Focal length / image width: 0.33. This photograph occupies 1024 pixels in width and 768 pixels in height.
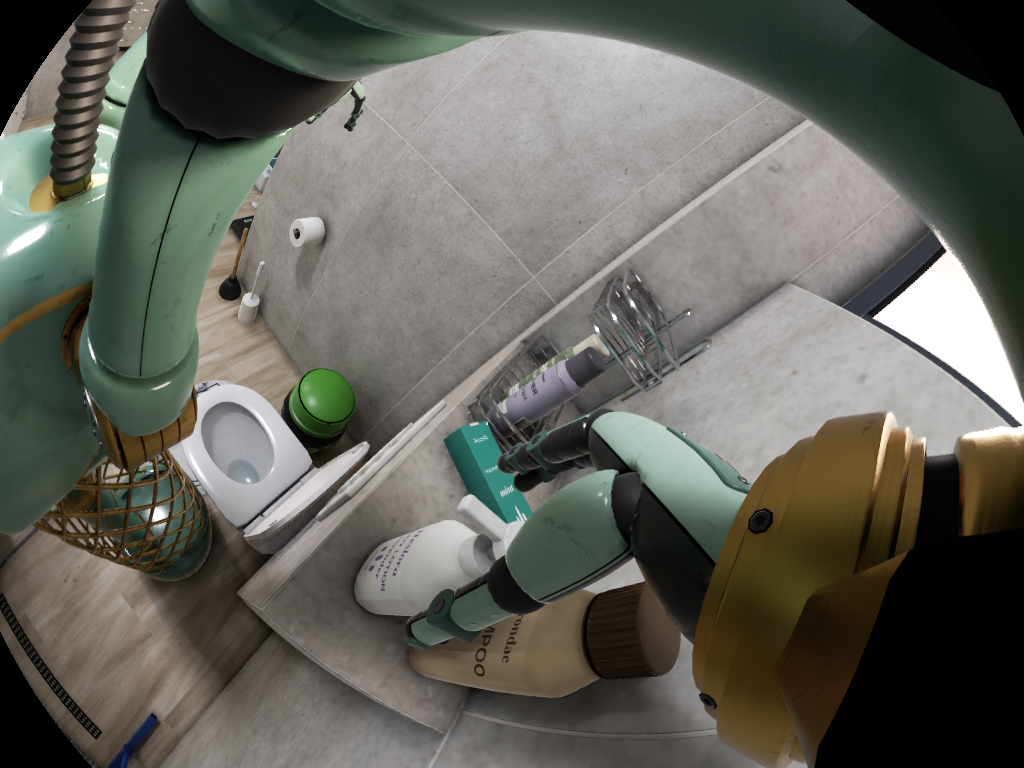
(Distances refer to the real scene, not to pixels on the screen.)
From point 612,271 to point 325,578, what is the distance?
0.58m

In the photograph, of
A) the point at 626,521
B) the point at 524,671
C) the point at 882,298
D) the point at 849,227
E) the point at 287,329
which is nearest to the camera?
the point at 626,521

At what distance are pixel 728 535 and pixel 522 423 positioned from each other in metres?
0.39

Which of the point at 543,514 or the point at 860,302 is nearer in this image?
the point at 543,514

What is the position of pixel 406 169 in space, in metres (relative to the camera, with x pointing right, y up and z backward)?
(-0.329, 0.668, -0.889)

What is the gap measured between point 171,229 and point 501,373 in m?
0.45

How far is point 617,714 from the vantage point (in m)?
0.14

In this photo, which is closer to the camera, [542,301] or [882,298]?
[882,298]

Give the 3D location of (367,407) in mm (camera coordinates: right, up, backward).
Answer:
(-626, -102, -1394)

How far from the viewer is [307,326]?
1331mm

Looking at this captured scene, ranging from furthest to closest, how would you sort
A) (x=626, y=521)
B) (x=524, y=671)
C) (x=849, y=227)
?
(x=849, y=227), (x=524, y=671), (x=626, y=521)

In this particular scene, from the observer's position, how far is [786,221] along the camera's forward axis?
39.3cm

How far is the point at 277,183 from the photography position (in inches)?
41.99

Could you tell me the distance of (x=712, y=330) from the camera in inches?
20.57

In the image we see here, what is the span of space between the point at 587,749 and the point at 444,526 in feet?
0.62

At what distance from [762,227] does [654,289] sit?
227 mm

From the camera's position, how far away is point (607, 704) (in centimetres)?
15.3

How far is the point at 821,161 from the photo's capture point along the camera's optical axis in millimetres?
315

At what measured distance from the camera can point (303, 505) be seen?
53.5 cm

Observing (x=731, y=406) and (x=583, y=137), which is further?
(x=583, y=137)

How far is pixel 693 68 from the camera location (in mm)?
511

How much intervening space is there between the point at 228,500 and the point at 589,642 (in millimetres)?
1033

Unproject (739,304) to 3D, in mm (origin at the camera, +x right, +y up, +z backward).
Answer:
(388, 136, -485)
